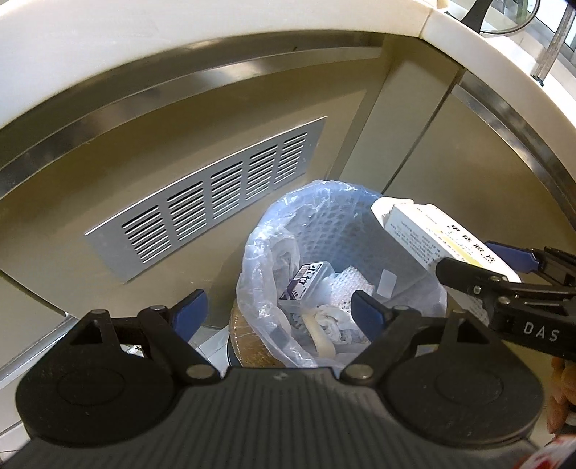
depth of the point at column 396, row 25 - 154 mm
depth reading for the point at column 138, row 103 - 103 mm
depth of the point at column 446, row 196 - 292 mm
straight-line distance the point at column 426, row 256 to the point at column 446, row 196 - 160 mm
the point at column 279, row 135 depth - 212 mm
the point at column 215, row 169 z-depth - 189 mm
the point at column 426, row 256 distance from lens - 179 mm
